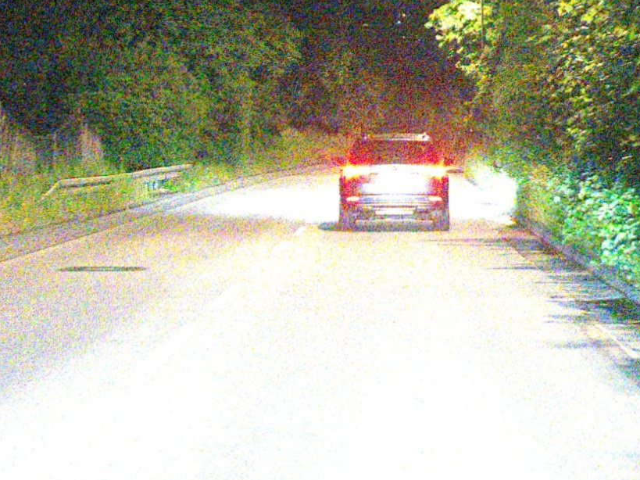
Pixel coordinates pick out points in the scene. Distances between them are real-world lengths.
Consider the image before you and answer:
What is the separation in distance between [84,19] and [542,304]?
5274cm

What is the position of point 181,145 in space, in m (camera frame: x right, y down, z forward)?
(-3.45, -2.34, 67.03)

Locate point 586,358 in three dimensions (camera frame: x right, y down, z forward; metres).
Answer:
(1.86, 0.82, 18.67)

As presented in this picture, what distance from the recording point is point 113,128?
62.6m

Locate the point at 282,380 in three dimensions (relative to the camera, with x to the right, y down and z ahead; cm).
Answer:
(-24, 89, 1713)

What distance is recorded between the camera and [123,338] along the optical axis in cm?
2077

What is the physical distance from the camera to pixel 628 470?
12.5 meters

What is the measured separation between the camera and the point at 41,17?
74.4m

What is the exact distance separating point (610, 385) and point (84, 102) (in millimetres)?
51604

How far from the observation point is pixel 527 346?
19833mm

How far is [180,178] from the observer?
64442 mm

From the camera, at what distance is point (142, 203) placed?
172 feet

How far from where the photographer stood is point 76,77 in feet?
223

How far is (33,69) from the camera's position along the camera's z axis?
7097 cm

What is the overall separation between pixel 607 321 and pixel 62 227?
65.4ft

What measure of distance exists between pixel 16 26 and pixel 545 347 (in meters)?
55.4
